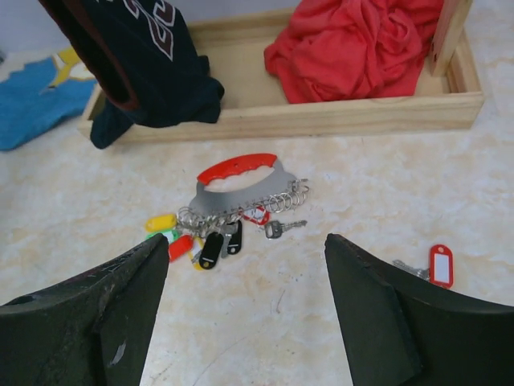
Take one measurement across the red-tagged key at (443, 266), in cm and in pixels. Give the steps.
Real size ≈ 2.2 cm
Edges: (430, 266), (452, 266)
Size in the image = 452 - 430 = 22 px
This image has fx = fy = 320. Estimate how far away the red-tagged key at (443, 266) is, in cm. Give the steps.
Depth = focal length · real size / size in the image = 320 · 2.2 / 22 = 32.0 cm
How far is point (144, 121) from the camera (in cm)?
36.6
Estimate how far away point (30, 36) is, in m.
0.723
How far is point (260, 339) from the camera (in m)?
0.337
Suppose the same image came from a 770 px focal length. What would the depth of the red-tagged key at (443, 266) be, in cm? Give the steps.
Depth = focal length · real size / size in the image = 770 · 2.2 / 22 = 77.0 cm
